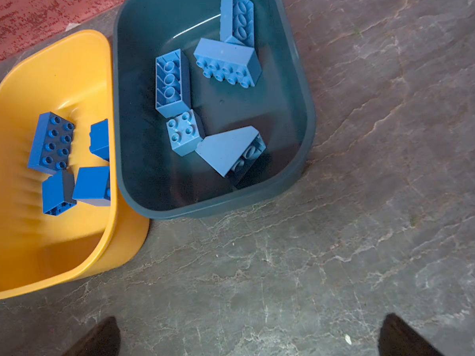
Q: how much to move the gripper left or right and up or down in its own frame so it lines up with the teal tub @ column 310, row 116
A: It's 4.7 cm right and 4.3 cm up in the gripper's frame.
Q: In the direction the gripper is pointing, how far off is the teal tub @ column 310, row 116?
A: That'd be 12.1 cm.
